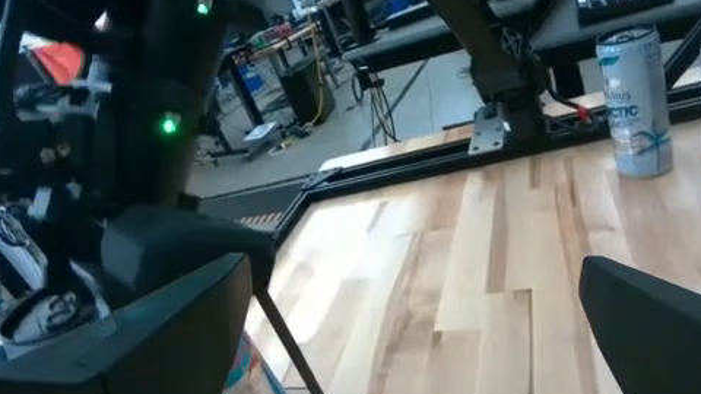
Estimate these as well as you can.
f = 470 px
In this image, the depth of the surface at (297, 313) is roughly 54.4 centimeters.
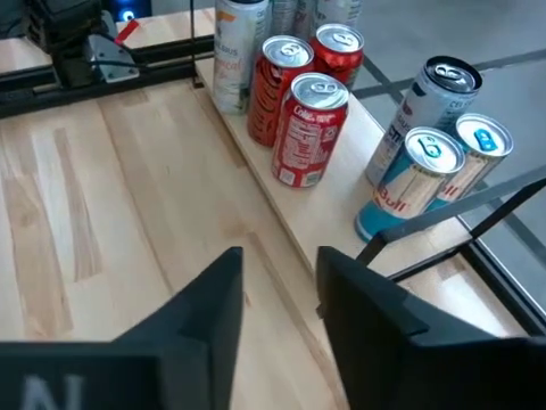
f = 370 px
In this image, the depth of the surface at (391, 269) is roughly 40.4 centimeters.
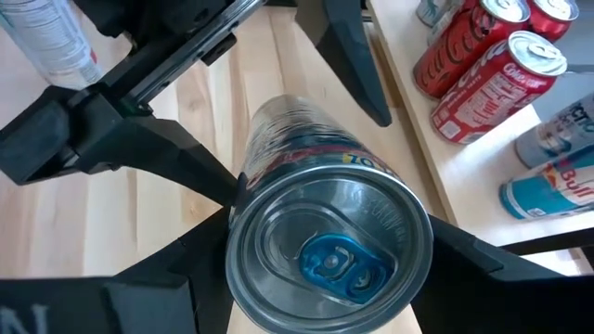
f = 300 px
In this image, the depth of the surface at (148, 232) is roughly 30.3 centimeters.
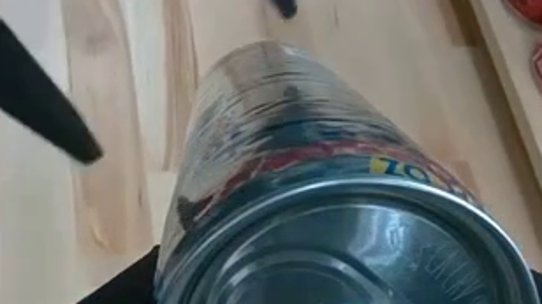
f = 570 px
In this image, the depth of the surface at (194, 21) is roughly 41.4 centimeters.
